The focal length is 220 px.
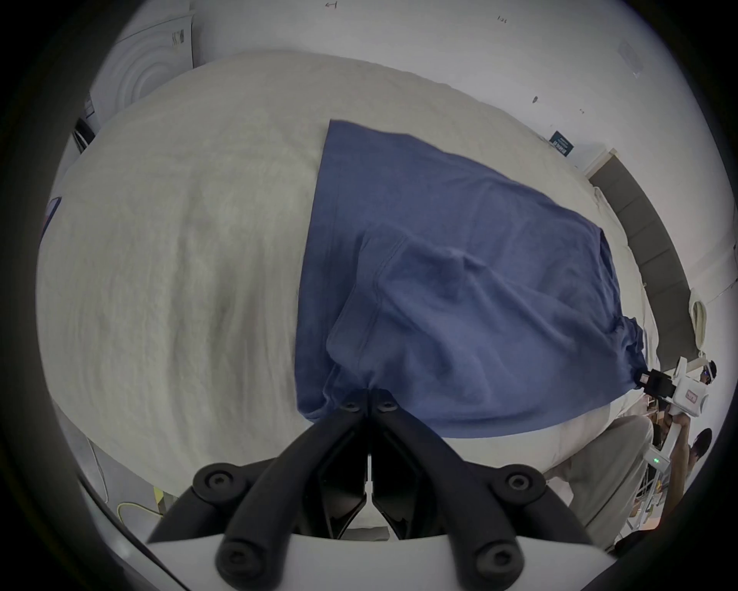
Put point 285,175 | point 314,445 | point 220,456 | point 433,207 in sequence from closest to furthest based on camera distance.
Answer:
point 314,445 < point 220,456 < point 285,175 < point 433,207

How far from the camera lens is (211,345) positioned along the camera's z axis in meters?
0.111

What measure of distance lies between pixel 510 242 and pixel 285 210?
234 millimetres

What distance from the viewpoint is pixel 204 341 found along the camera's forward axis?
11.0 centimetres

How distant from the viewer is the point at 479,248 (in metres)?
0.196

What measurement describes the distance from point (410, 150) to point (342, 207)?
5.33 inches

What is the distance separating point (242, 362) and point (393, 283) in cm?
11.3

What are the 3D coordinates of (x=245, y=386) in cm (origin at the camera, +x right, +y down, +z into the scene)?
(-7.5, 5.5, 11.1)

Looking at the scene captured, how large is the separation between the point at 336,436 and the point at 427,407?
0.292 ft

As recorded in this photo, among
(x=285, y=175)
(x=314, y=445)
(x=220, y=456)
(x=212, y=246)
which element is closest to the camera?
(x=314, y=445)

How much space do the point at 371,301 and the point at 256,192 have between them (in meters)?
0.134

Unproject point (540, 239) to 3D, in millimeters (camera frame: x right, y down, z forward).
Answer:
(228, -76, 226)

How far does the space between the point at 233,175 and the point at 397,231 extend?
0.163m

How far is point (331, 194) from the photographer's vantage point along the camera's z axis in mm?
174

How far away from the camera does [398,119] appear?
0.259 metres

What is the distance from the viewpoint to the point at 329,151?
0.634 ft

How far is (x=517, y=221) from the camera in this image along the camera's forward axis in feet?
0.743

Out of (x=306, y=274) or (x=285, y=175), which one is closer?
(x=306, y=274)

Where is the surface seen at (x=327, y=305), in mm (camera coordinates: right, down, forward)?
(-28, 6, 142)

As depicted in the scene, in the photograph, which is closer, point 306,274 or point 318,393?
point 318,393

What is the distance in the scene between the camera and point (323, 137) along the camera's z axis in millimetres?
202

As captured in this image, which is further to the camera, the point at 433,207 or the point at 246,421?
the point at 433,207

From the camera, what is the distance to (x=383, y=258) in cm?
15.9
